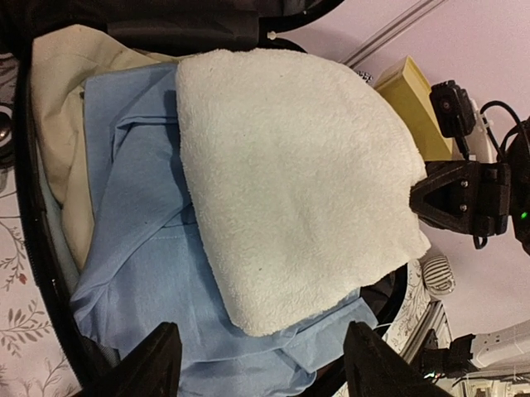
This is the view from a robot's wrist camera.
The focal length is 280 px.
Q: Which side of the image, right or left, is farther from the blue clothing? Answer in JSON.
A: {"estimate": "right"}
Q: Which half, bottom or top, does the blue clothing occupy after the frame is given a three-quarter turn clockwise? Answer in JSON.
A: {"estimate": "bottom"}
